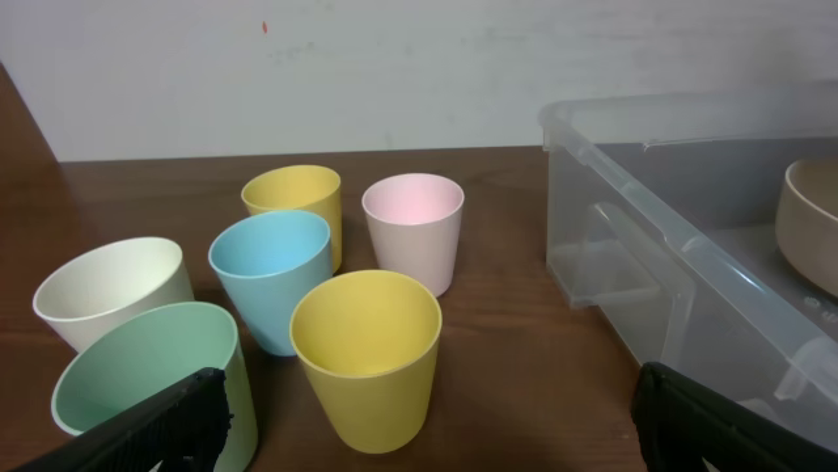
Is the container at (x=647, y=210) currently positioned left of the claw?
Options: Yes | No
No
For the green cup at (x=178, y=340) to end up at the container at (x=647, y=210), does it shift right or left?
Options: left | right
right
Is the gripper located right or left of the yellow cup at (x=368, y=316) in the camera view?
Options: left | right
right
For moving the yellow cup at (x=368, y=316) to the container at (x=647, y=210), state the direction in the image: up or down.
Options: up | down
up
From what you can see on screen, is the container at (x=647, y=210) up or down from the green cup at (x=178, y=340)?
Options: up | down
up
